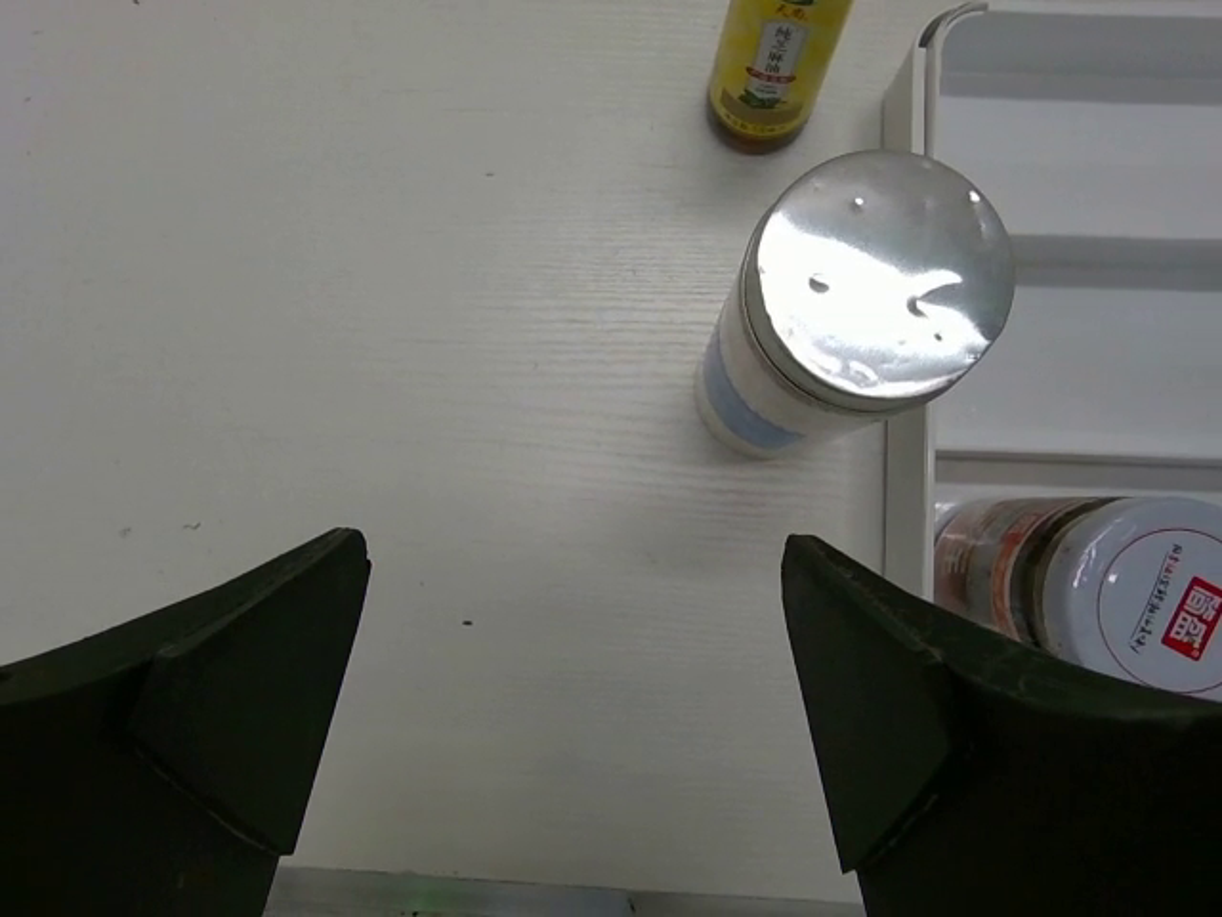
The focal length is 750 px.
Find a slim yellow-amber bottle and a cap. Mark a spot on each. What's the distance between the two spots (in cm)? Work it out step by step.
Slim yellow-amber bottle: pixel (778, 42), depth ≈ 24.8 cm
Cap: pixel (881, 262), depth ≈ 16.3 cm
Difference in the image plane ≈ 9.7 cm
Depth difference = 24.8 - 16.3 = 8.5 cm
Distance = √(difference in the image plane² + depth difference²) = √(9.7² + 8.5²) = 12.9 cm
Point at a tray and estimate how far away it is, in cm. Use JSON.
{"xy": [1079, 113], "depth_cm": 30.6}
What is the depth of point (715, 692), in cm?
30.4
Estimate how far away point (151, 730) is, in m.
0.08
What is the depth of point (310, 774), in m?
0.12
